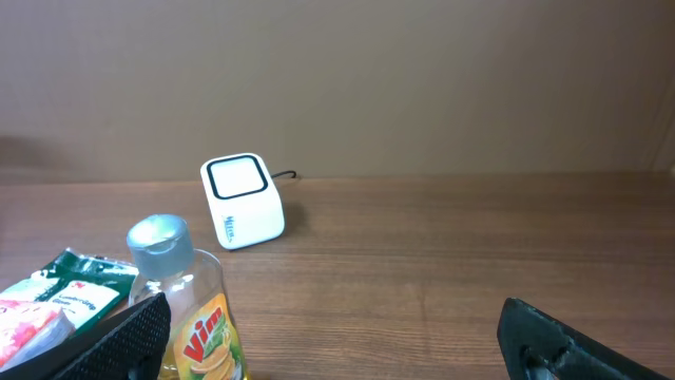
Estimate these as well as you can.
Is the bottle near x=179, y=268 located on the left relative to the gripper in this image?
yes
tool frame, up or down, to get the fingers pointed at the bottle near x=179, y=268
down
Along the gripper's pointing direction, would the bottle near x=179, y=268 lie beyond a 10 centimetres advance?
no
